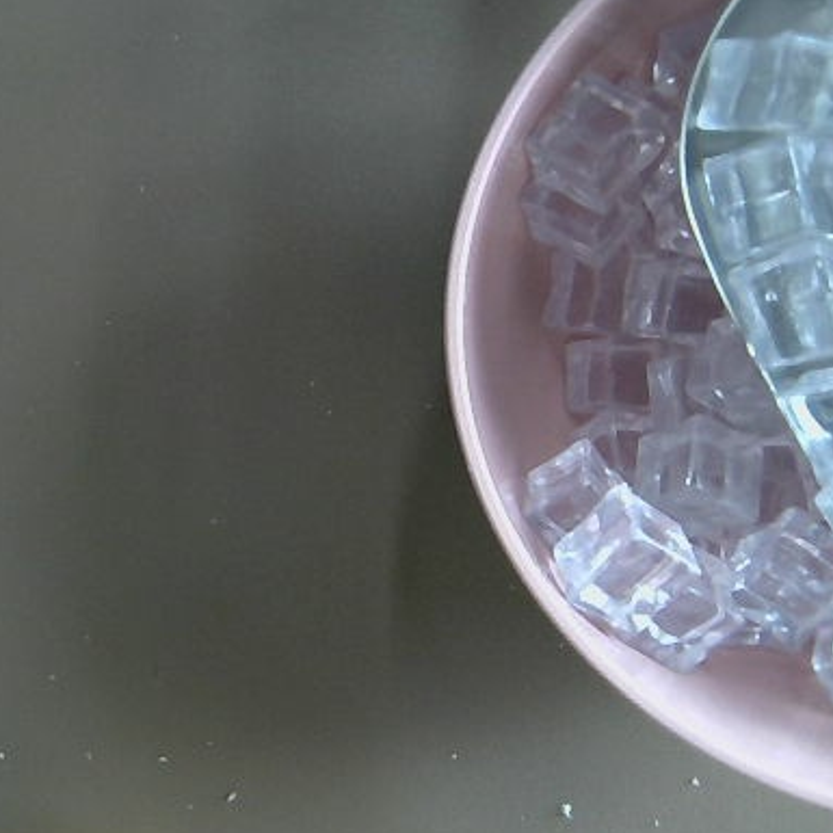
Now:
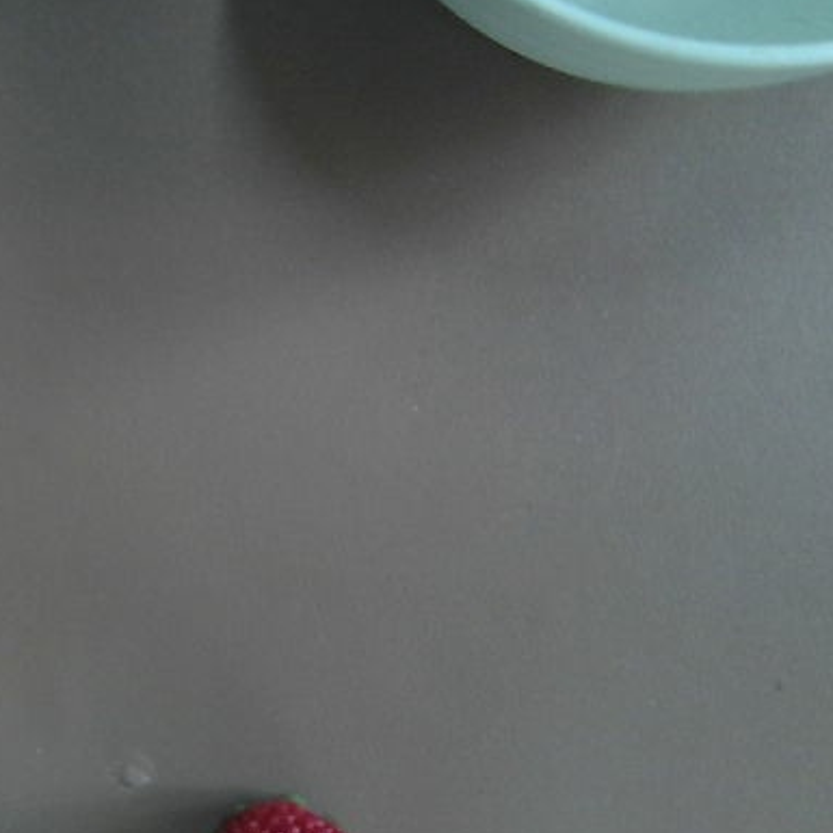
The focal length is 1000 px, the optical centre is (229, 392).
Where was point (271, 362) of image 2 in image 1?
out of view
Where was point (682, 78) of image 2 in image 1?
out of view
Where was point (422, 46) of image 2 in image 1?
out of view
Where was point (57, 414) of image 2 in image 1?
out of view
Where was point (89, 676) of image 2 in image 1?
out of view
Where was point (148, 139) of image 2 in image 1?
out of view
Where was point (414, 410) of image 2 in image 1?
out of view
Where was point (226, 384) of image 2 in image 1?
out of view
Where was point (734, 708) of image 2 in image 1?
out of view
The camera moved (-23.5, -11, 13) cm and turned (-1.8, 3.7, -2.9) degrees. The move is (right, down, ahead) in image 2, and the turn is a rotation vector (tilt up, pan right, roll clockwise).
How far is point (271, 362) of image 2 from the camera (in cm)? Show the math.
Same point in image 1: out of view, so can't triangulate
Depth ≈ 20.2 cm
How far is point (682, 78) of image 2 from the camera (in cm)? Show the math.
Same point in image 1: out of view, so can't triangulate
Depth ≈ 15.1 cm
